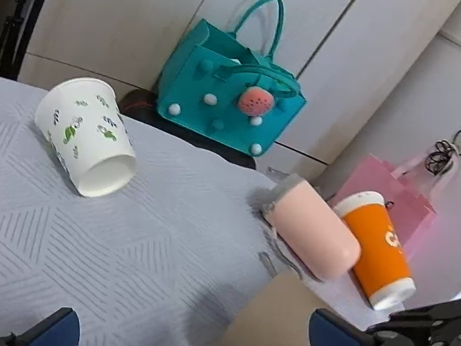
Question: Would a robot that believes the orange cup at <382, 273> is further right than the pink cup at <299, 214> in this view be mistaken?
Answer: No

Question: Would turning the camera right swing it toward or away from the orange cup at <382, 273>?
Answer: Toward

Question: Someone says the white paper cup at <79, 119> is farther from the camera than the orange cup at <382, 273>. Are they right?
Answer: No

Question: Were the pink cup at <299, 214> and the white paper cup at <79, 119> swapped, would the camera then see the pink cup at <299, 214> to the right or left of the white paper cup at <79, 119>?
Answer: Left

